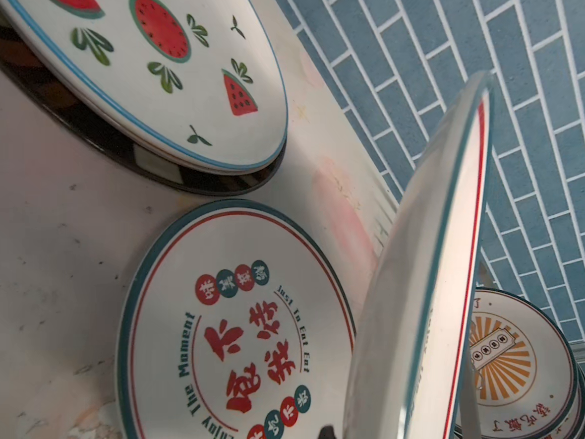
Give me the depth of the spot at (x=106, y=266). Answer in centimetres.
about 18.9 centimetres
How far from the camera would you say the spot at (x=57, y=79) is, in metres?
about 0.176 metres
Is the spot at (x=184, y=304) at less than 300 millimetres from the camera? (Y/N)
Y
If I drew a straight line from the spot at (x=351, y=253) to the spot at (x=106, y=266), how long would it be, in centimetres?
about 26.2 centimetres
